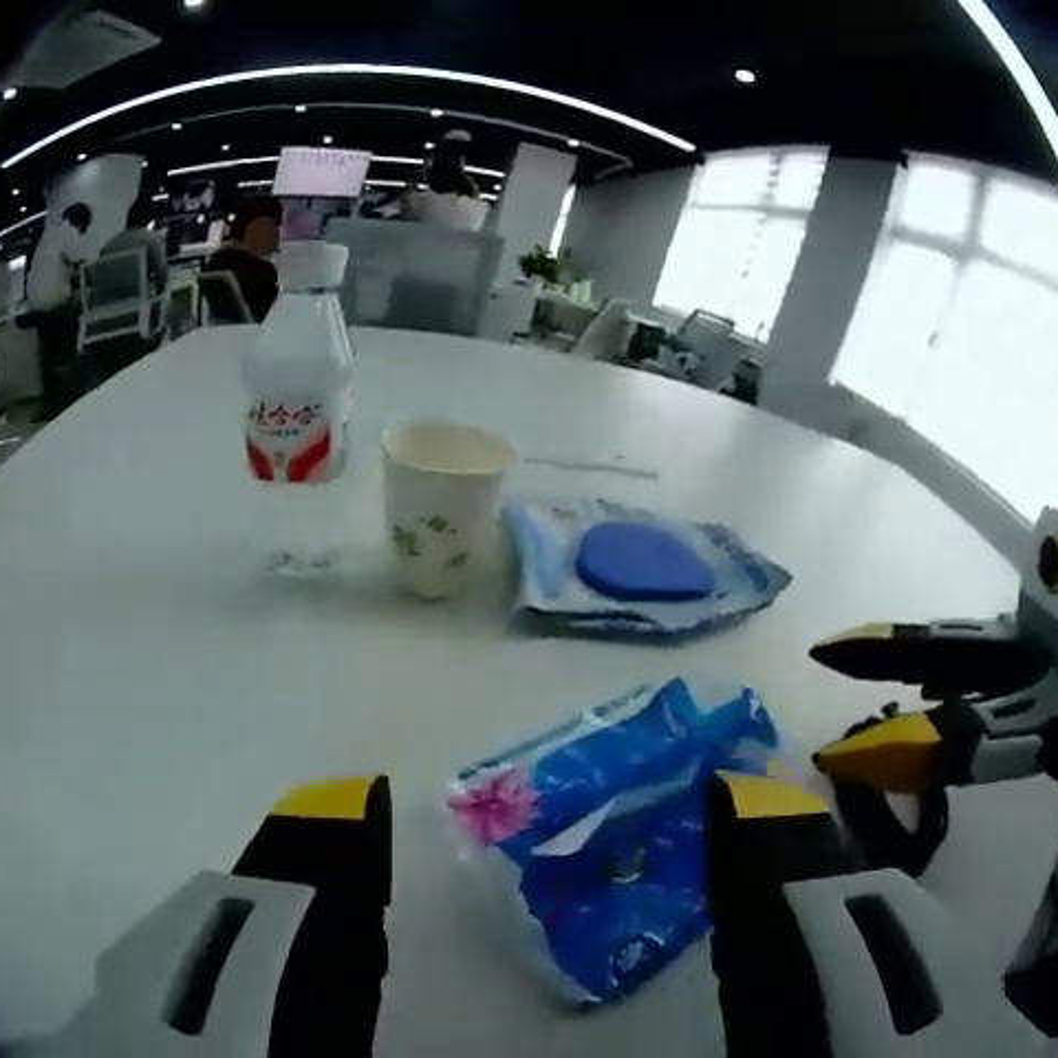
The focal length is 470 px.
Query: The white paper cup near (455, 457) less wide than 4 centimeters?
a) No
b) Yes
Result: a
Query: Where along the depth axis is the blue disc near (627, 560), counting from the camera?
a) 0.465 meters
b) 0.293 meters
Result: b
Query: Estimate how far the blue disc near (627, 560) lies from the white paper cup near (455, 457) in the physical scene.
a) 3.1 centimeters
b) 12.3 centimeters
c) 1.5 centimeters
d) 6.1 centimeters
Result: b
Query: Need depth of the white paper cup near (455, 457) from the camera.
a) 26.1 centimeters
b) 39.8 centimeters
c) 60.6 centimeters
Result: a
